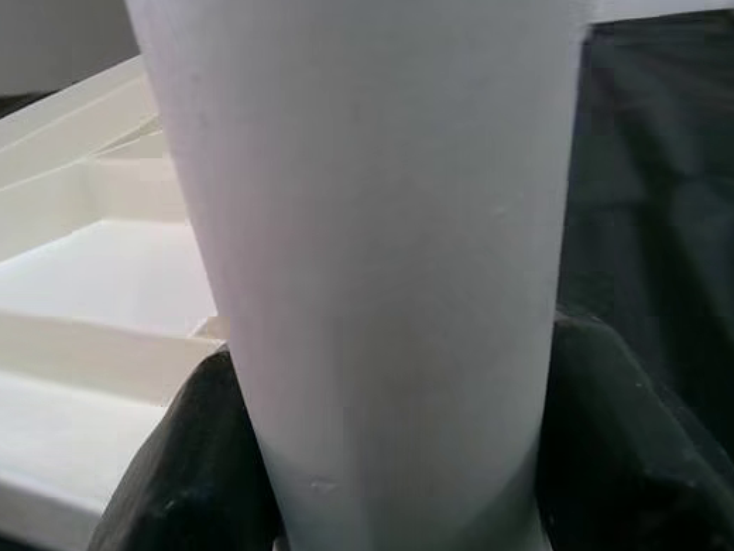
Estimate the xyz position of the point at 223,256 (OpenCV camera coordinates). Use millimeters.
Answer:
(-14, -2, 55)

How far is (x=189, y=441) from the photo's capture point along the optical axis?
60 mm

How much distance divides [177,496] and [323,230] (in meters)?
0.030

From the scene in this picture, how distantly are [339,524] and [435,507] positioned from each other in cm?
1.1

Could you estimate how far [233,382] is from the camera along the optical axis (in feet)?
0.228

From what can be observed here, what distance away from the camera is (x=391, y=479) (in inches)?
2.30

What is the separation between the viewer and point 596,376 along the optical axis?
0.063 metres

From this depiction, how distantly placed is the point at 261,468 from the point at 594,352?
0.041 meters

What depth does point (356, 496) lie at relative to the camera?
0.198 feet

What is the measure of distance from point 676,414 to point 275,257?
45 mm

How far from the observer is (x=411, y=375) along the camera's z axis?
54mm

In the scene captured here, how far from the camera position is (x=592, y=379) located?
6.3 cm

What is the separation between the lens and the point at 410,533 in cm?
6.2

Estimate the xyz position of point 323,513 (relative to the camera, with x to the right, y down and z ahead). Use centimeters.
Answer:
(-0.5, 2.7, 6.4)

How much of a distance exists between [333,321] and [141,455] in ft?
0.103

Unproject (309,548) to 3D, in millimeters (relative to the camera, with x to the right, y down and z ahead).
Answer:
(-7, 33, 68)

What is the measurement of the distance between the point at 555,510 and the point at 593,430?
14mm

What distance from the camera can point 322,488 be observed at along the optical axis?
2.42 inches
